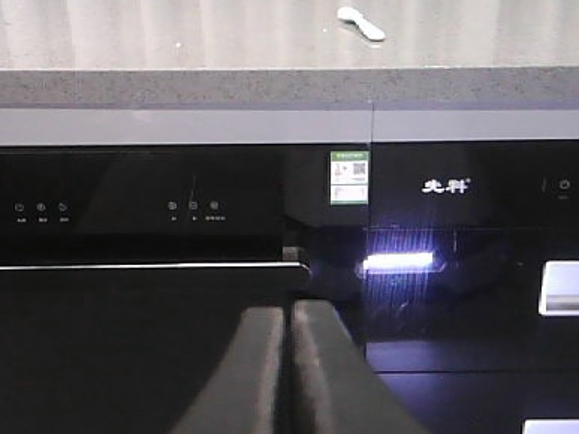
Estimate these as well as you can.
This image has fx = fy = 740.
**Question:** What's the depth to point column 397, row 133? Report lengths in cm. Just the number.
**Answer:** 81.8

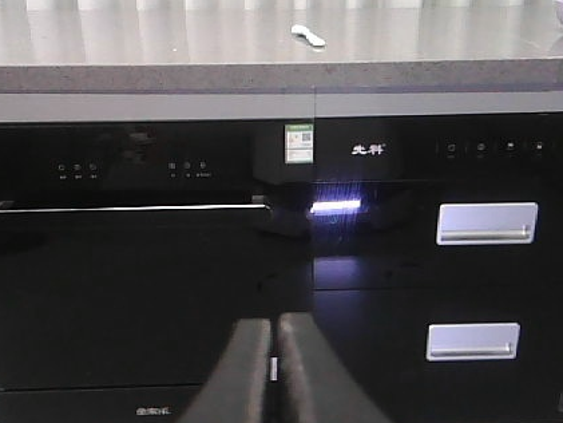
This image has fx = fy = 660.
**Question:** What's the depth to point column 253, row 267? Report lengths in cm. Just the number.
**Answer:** 112.5

